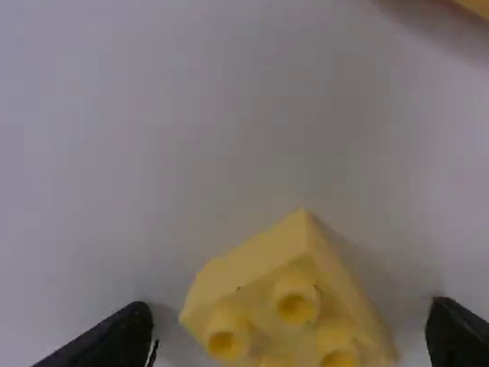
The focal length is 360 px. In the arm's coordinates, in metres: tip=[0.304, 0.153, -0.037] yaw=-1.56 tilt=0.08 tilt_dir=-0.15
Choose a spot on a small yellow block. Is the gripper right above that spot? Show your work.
Small yellow block: at (288, 321)
Spot straight below the gripper: (291, 319)
Offset right in the picture ≈ 0.000 m
Offset up in the picture ≈ 0.016 m
Picture right, in the arm's axes = (cos(yaw), sin(yaw)) = (cos(-1.56), sin(-1.56)) = (0.011, -1.000)
Picture up, in the arm's axes = (-sin(yaw), cos(yaw)) = (1.000, 0.011)
Move = offset right × picture right + offset up × picture up = 0.000 × (0.011, -1.000) + 0.016 × (1.000, 0.011) = (0.016, 0.000) m
Goal = tip + move = (0.304, 0.153) + (0.016, 0.000) = (0.320, 0.153) m
Distance to move = √(0.016² + 0.000²) = 0.016 m
Lined up (within 0.02 m)? 0.016 < 0.02, so yes
